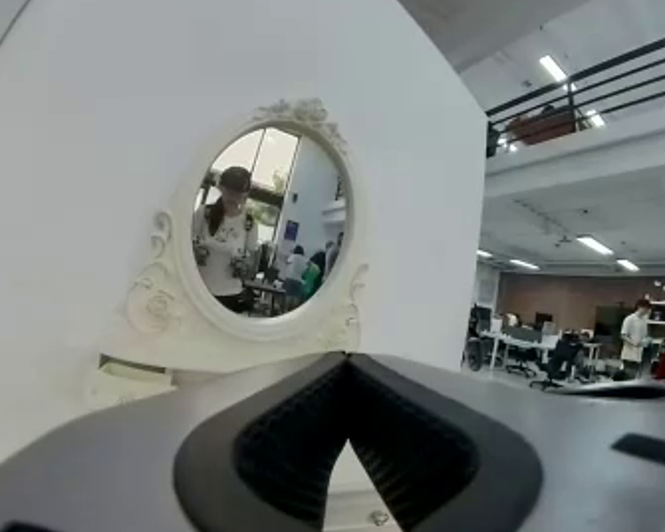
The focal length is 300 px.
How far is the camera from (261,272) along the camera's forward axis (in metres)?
0.849

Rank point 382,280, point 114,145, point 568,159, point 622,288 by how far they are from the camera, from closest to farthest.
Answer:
point 114,145 < point 382,280 < point 568,159 < point 622,288

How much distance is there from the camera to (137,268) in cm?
70.2

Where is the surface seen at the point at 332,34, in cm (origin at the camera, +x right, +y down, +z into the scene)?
(-0.9, -81.8, 86.9)

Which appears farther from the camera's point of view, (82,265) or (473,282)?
(473,282)

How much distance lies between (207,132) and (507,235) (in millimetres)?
5582

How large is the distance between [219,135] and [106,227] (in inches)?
14.85

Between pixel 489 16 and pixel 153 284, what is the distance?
5822 mm

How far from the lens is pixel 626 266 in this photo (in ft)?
16.048

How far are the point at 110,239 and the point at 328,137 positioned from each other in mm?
669

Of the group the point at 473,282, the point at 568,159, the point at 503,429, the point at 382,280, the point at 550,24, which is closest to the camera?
the point at 503,429

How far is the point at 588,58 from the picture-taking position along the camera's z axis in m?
3.453

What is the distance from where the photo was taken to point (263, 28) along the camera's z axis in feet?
2.502

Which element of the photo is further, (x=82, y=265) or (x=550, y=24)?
(x=550, y=24)

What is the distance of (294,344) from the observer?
864mm

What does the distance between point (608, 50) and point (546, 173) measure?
11.266 ft

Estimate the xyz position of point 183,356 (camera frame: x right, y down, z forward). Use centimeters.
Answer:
(-37.8, 24.0, 73.5)

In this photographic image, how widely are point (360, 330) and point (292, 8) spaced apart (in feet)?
3.664

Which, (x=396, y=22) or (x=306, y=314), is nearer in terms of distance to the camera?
(x=306, y=314)

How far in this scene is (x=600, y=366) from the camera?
203.28 inches

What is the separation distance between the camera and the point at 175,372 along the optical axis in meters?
0.647

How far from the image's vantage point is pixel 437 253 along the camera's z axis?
1.123 metres

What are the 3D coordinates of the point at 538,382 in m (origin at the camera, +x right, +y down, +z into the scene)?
(3.735, 2.290, 4.835)
